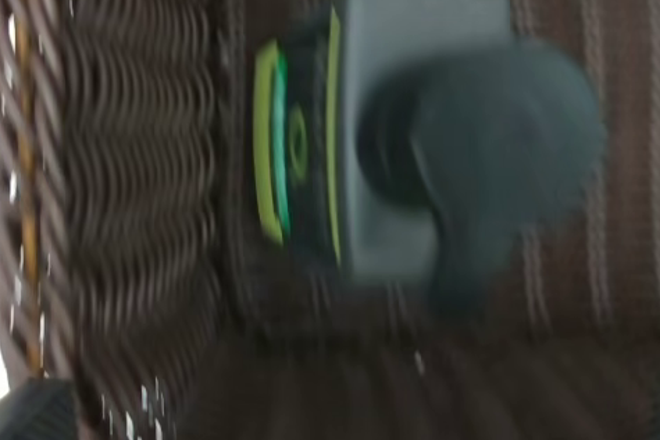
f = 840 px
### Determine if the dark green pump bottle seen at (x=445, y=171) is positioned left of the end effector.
no

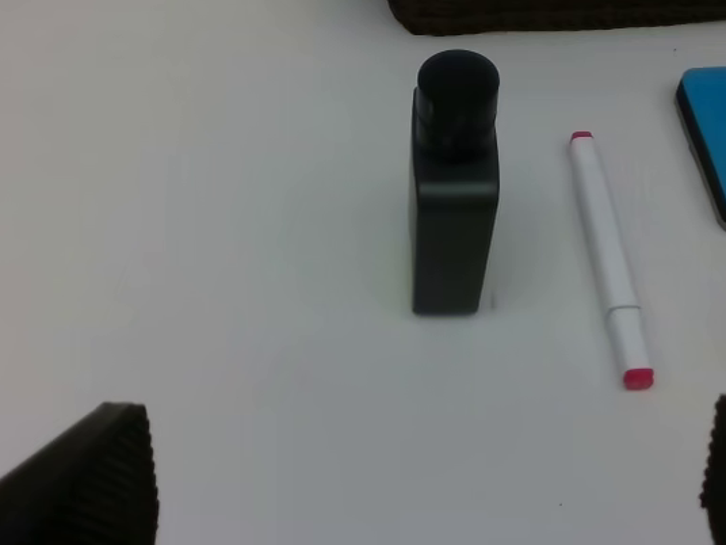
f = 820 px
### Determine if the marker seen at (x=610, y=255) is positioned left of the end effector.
no

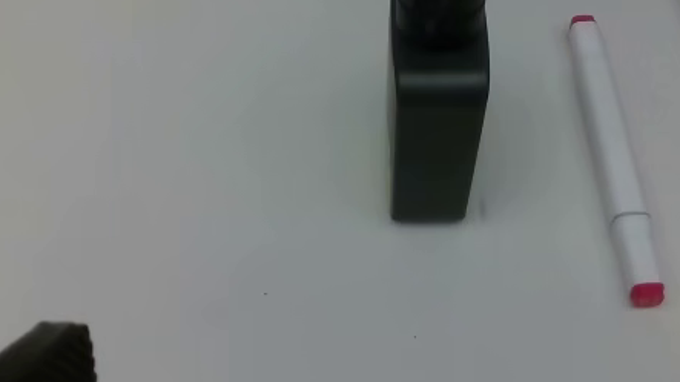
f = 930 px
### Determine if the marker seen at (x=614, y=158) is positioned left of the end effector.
no

